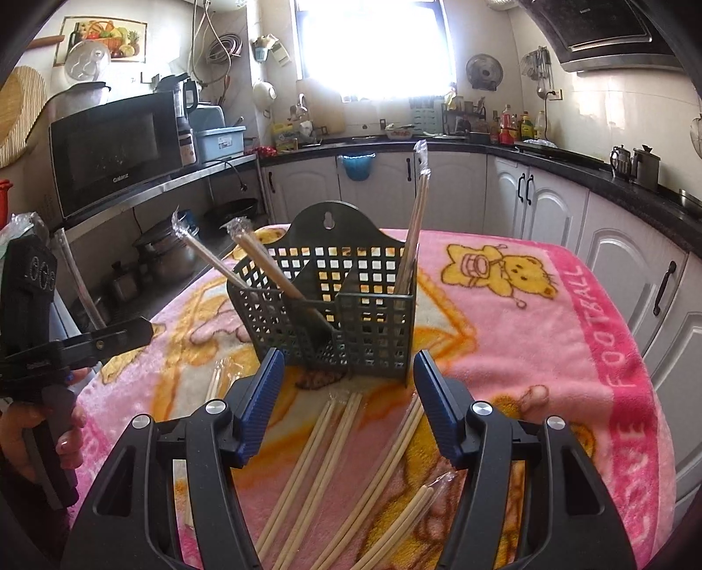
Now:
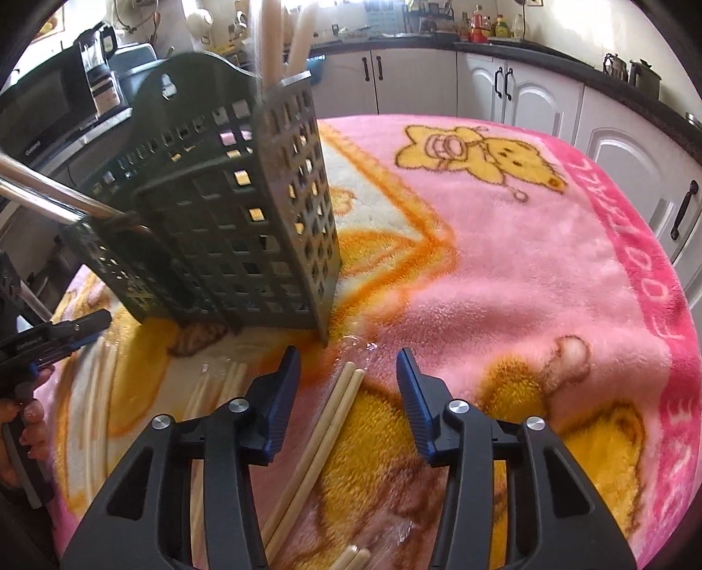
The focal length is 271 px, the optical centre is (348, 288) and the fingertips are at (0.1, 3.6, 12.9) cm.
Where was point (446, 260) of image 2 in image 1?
[471, 346]
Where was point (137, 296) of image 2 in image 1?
[285, 347]
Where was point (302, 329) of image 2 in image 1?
[392, 378]
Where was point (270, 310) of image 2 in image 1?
[380, 365]
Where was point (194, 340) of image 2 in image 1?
[318, 380]
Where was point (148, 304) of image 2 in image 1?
[290, 354]
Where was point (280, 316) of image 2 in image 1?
[384, 369]
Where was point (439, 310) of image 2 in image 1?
[466, 371]
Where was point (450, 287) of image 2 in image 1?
[472, 361]
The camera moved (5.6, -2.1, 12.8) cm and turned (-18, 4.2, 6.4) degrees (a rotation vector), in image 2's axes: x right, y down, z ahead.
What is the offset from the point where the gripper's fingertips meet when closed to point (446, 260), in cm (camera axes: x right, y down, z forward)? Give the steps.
Same point in image 1: (471, 346)
Lens distortion: too large to triangulate
Depth by eye ≈ 16.8 cm
Right of the camera ≈ 6.4 cm
Down from the camera ≈ -1.8 cm
From the fingertips = (right, down, depth) − fingertips = (6.4, -1.8, 16.8) − (0.1, 3.6, 12.9) = (6.3, -5.4, 3.9) cm
Is that point where the fingertips would close? no
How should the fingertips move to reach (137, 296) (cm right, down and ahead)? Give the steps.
Same point in image 1: (285, 347)
Lens distortion: too large to triangulate
Depth by eye ≈ 15.1 cm
Right of the camera ≈ -15.2 cm
Down from the camera ≈ 0.6 cm
From the fingertips = (right, down, depth) − fingertips = (-15.2, 0.6, 15.1) − (0.1, 3.6, 12.9) = (-15.3, -3.0, 2.2) cm
Is that point where the fingertips would close? no
